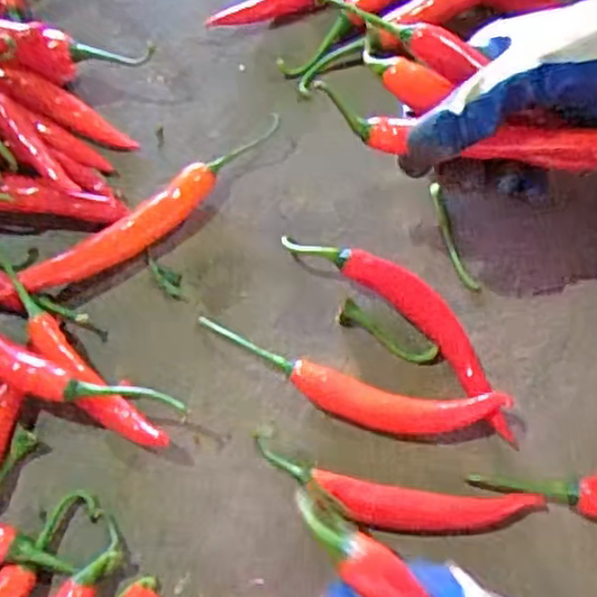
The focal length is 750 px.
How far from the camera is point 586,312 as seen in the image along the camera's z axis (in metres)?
0.400

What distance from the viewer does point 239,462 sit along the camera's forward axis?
1.238 ft

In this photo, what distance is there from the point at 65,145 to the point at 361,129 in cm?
18.2

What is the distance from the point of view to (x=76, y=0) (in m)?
0.500

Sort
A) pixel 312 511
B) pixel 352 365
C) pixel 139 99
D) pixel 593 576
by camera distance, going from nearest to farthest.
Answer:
pixel 312 511
pixel 593 576
pixel 352 365
pixel 139 99

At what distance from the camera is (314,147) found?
17.47 inches

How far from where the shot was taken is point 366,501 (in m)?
0.357

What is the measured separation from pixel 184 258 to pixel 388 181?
0.411ft

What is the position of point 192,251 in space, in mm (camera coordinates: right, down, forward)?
(-60, -26, 426)

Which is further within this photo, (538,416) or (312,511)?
(538,416)

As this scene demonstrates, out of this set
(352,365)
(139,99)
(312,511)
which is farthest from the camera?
(139,99)

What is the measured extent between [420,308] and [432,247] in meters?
0.042

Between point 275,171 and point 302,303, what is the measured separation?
84 mm

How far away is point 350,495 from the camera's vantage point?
35.7cm

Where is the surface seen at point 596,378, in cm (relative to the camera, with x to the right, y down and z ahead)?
(15.6, 4.2, 38.6)

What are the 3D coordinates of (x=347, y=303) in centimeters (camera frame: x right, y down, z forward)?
(2.6, 0.3, 39.5)

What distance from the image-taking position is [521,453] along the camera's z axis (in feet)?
1.214

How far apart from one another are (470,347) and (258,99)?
7.92 inches

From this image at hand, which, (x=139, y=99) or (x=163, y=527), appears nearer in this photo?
(x=163, y=527)

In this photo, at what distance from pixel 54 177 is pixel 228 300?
118 millimetres

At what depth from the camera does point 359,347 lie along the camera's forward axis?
40.1cm

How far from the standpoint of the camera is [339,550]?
286 millimetres

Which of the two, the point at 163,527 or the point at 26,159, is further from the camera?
the point at 26,159
